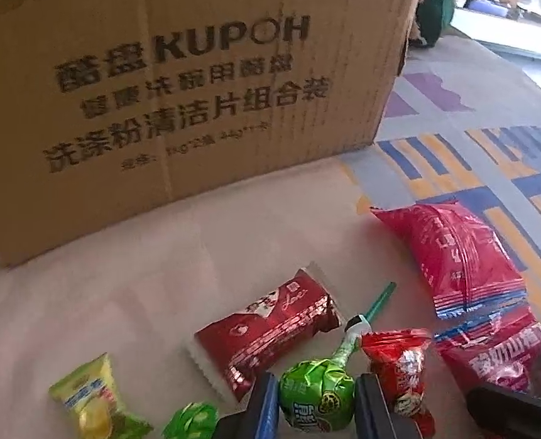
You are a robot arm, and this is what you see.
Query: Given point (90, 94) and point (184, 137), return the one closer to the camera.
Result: point (90, 94)
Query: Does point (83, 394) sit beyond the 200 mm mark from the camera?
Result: no
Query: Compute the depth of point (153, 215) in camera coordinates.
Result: 195 mm
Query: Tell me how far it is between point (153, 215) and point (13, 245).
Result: 77 mm
